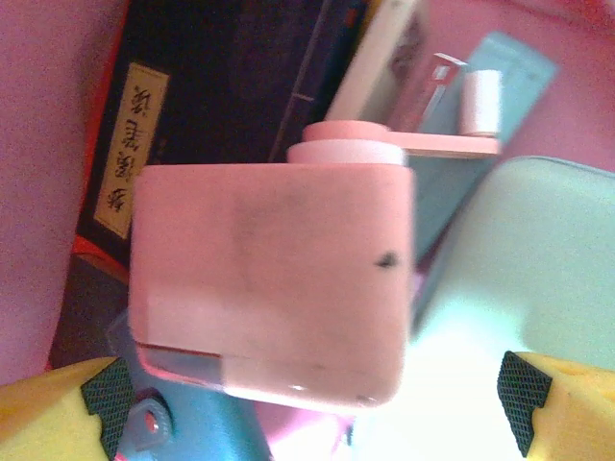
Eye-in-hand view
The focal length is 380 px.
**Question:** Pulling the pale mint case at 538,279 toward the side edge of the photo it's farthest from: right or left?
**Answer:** left

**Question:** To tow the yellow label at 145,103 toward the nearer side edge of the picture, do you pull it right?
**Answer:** no

